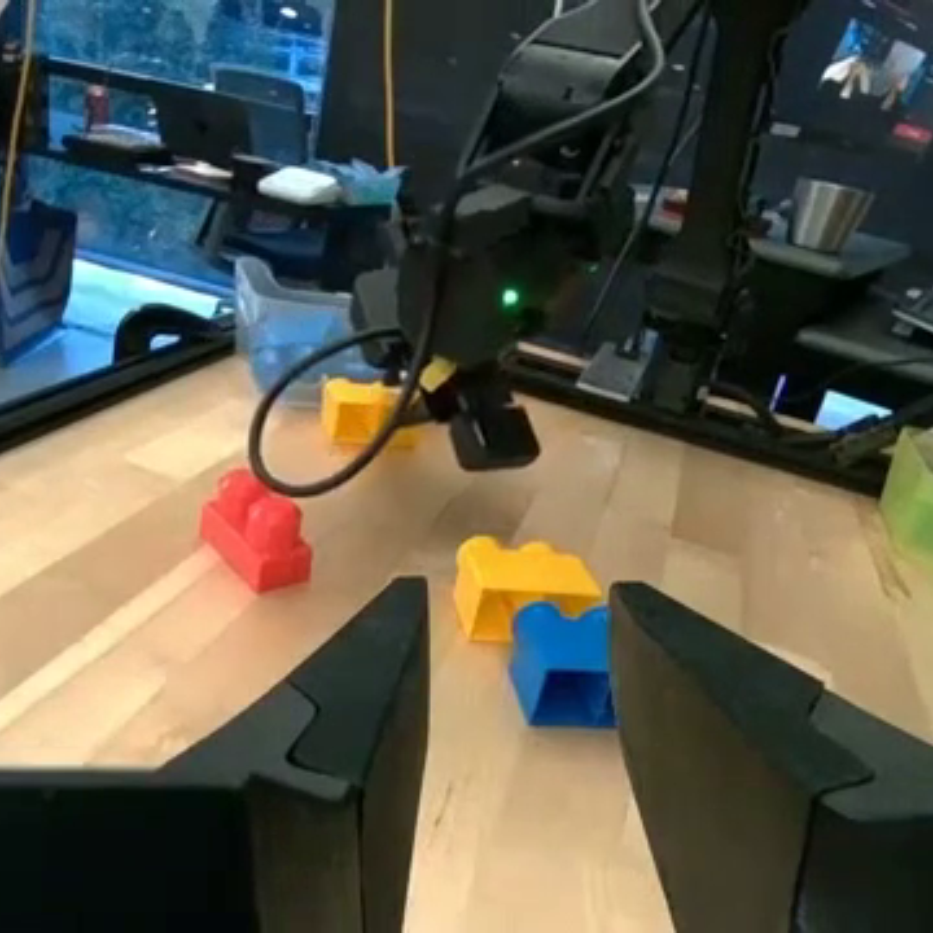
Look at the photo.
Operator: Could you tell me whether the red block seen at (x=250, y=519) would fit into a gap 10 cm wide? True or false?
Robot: True.
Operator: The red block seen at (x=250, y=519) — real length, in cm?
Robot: 6.5 cm.
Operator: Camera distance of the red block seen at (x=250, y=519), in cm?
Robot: 41.9 cm.
